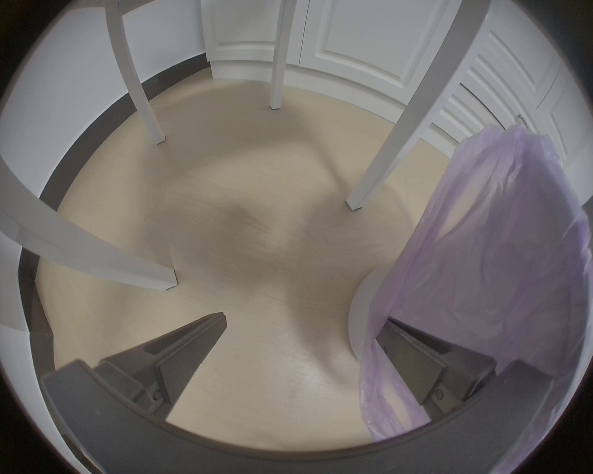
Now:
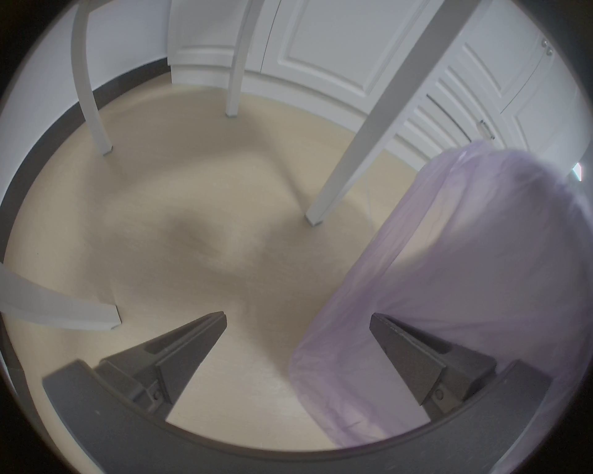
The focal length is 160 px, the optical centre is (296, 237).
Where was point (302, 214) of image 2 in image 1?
[343, 199]
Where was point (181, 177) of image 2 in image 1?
[234, 163]
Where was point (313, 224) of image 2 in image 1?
[353, 209]
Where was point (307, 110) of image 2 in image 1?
[345, 101]
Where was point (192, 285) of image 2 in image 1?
[245, 255]
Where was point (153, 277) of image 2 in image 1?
[209, 247]
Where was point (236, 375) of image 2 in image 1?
[275, 336]
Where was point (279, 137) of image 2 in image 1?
[320, 128]
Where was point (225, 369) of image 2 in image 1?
[266, 330]
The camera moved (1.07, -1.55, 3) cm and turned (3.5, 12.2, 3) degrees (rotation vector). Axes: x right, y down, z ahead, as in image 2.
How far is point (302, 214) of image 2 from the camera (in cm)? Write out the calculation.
Same point in image 1: (343, 199)
Lens distortion: small
With the camera's turn undone = (343, 199) rotated by (-3.5, -12.2, -3) degrees = (306, 209)
Disparity in y = 209 - 214 = -5 px, too small to triangulate
Depth ≈ 27.0 cm
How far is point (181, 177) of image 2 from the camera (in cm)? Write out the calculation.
Same point in image 1: (234, 163)
Lens distortion: too large to triangulate
Depth ≈ 22.8 cm
